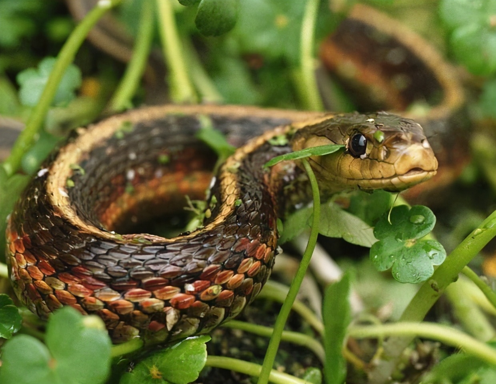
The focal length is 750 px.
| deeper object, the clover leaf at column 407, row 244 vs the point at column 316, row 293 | the point at column 316, row 293 |
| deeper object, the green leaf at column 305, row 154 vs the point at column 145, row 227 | the point at column 145, row 227 |
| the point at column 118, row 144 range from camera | 17cm |
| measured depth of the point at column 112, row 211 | 17cm |
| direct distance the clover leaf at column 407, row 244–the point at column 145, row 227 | 7cm |
